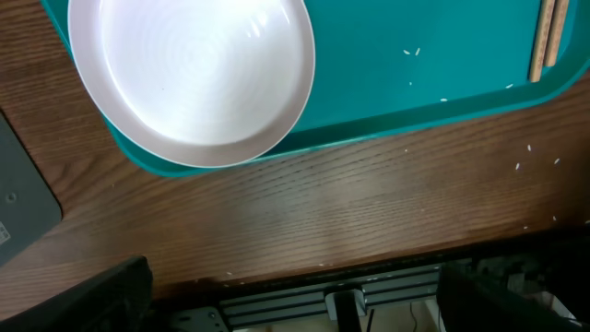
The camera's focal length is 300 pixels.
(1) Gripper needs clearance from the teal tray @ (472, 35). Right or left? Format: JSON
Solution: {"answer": "left"}
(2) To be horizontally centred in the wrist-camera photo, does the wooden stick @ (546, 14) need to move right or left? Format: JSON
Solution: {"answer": "left"}
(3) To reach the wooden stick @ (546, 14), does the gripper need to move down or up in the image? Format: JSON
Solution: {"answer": "up"}
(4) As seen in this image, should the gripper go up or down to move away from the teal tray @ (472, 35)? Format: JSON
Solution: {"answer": "down"}
